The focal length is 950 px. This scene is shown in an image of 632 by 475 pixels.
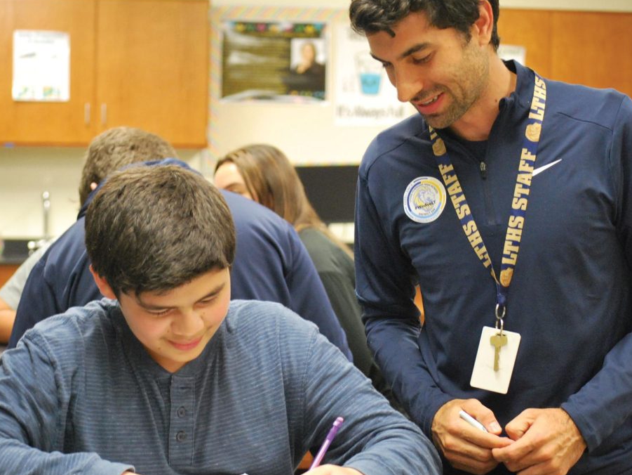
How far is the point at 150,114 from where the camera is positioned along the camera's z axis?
6258 millimetres

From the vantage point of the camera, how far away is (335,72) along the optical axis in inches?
268

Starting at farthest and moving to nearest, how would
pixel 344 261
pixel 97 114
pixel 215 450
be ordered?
pixel 97 114
pixel 344 261
pixel 215 450

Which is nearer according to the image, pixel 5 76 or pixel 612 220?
pixel 612 220

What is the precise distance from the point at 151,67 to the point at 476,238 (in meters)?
5.04

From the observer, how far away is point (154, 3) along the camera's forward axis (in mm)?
6260

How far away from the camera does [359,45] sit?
22.3 ft

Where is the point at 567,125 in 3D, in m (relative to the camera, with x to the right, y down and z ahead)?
(0.40, -0.18, 1.55)

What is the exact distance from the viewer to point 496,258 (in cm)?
153

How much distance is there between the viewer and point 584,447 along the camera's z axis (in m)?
1.44

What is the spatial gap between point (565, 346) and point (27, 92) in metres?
5.42

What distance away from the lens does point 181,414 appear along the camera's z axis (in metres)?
1.40

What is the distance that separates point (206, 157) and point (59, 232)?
1165 millimetres

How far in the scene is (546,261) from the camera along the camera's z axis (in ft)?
4.88

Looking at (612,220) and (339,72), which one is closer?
(612,220)

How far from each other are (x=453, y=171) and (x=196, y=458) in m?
0.62

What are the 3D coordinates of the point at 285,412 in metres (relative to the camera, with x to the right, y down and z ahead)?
(-0.05, 0.27, 1.47)

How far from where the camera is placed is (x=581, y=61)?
22.1 feet

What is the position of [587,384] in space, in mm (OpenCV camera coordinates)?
(412, 223, 1456)

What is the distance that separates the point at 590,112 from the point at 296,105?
5334 mm

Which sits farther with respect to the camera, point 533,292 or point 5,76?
point 5,76

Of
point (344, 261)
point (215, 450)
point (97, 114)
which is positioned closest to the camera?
point (215, 450)

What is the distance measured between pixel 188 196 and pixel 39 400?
360mm
